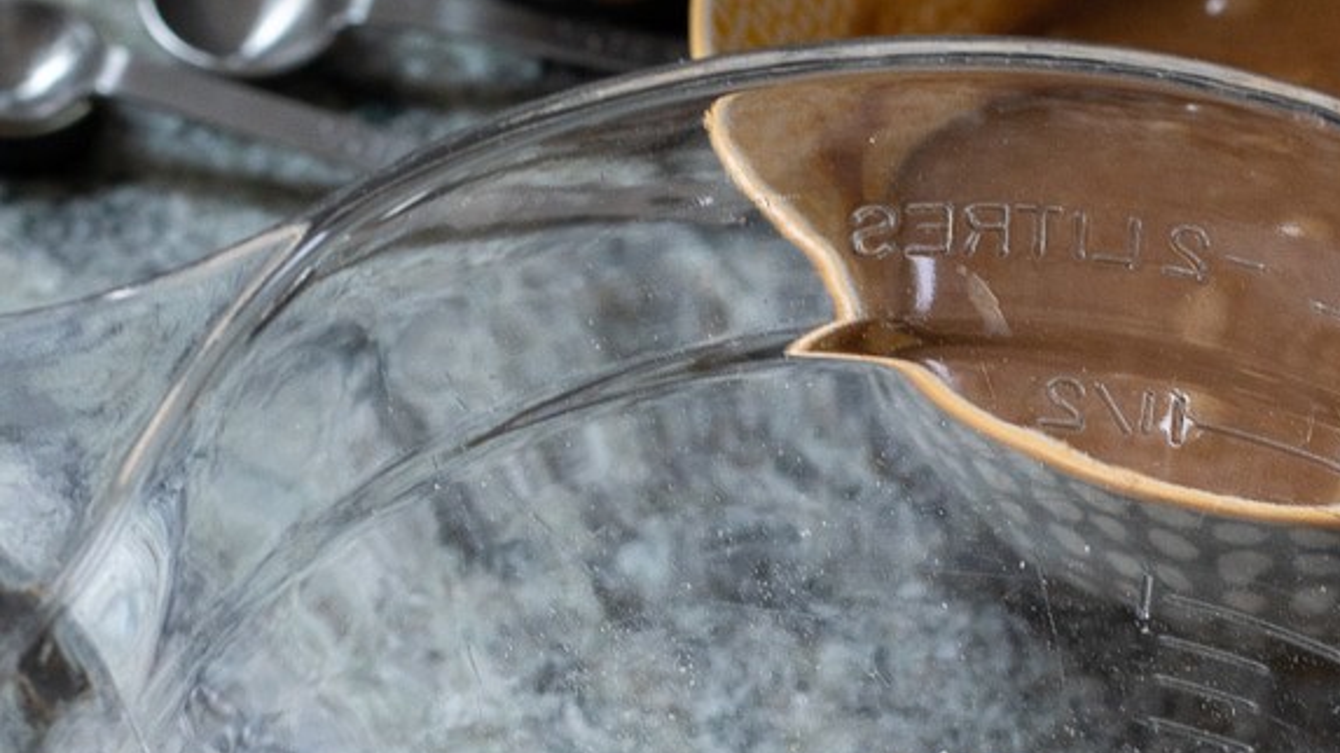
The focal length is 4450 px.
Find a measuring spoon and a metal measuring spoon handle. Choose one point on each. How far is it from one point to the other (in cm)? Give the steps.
Measuring spoon: pixel (319, 3), depth: about 74.6 cm
Metal measuring spoon handle: pixel (244, 111), depth: about 72.7 cm
Difference across the image: about 2.2 cm
Depth difference = 74.6 - 72.7 = 1.9 cm
Distance = sqrt(difference across the image^2 + depth difference^2) = sqrt(2.2^2 + 1.9^2) = 2.9 cm
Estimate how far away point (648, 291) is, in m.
0.608
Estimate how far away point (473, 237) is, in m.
0.591
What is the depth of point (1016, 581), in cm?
62.7
